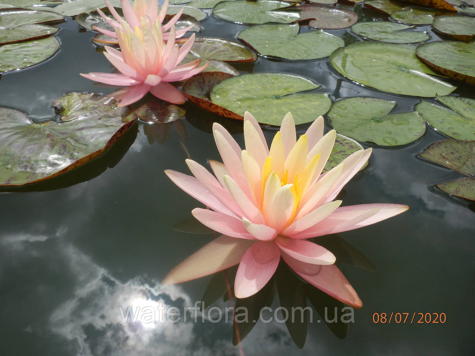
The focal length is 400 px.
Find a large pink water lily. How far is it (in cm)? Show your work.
Position in the image: (275, 208)
Edges: (196, 216), (405, 205)
Apparent span = √((405 − 196)² + (216 − 205)²) = 209 px
True span ≈ 12.0 cm
Depth = focal length × true span ÷ apparent span = 400 × 12.0 ÷ 209 = 23.0 cm
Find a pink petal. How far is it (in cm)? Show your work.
Position in the image: (209, 259)
Edges: (162, 282), (255, 240)
Apparent span = √((255 − 162)² + (282 − 240)²) = 102 px
True span ≈ 6.0 cm
Depth = focal length × true span ÷ apparent span = 400 × 6.0 ÷ 102 = 23.5 cm
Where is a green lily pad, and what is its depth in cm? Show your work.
Position in the image: (388, 69)
Edges: (332, 53), (454, 88)
Apparent span = √((454 − 332)² + (88 − 53)²) = 127 px
True span ≈ 13.8 cm
Depth = focal length × true span ÷ apparent span = 400 × 13.8 ÷ 127 = 43.5 cm
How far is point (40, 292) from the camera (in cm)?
23.0
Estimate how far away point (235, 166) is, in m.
0.238
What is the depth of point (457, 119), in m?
0.359
